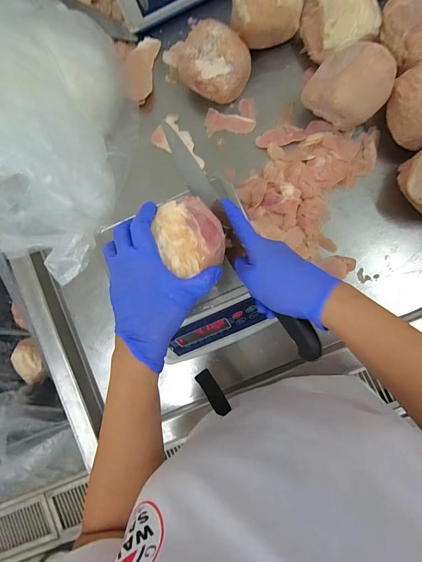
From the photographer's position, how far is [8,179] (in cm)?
56.3

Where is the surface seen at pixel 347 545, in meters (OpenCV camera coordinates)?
(0.072, 0.140, 0.169)

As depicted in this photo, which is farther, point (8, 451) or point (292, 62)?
point (8, 451)

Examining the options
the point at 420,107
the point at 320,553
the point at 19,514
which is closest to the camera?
the point at 320,553

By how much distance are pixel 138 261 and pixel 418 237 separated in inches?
18.83

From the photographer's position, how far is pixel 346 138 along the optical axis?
1.825 ft

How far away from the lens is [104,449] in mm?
317

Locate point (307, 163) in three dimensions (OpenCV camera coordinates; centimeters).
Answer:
(16.9, -20.6, 56.1)

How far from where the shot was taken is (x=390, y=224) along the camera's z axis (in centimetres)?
54.5

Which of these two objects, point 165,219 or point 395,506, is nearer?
point 395,506

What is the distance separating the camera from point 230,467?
246mm

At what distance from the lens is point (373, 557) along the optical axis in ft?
0.528

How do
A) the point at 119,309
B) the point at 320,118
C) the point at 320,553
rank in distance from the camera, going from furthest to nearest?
the point at 320,118
the point at 119,309
the point at 320,553

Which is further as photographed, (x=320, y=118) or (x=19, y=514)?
(x=19, y=514)

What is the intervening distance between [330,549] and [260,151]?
0.568 metres

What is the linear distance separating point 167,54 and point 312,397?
2.183 feet

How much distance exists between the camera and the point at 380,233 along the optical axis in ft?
1.791

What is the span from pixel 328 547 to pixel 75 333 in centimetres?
53.9

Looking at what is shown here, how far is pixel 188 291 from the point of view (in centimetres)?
32.6

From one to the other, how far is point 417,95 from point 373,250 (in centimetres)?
23.3

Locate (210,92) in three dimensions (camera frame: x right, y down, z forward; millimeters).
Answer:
(0, -325, 549)

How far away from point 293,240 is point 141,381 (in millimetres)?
356

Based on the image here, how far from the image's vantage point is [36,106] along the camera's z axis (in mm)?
407
